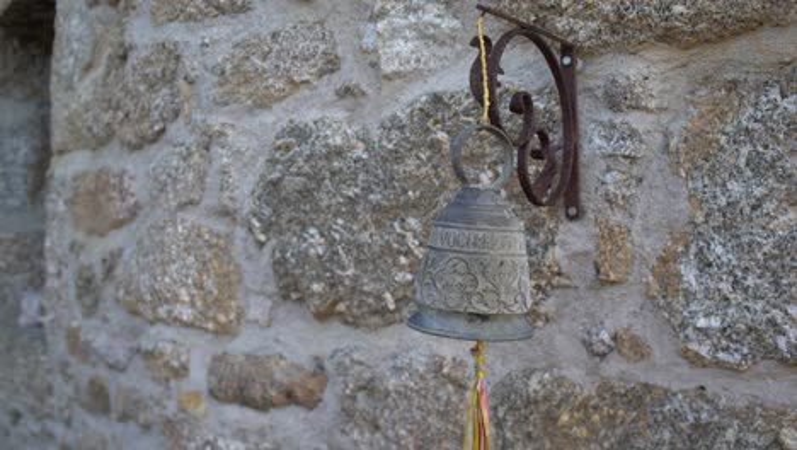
The distance of the spot at (780,201) from the metal ring located at (503,144) is about 25.8cm.
The distance of the bell rim located at (474,331) from the hanging cord located at (484,70) is about 23.4cm.
The distance of the bell located at (475,261) from the spot at (607,186) is about 21.2cm.
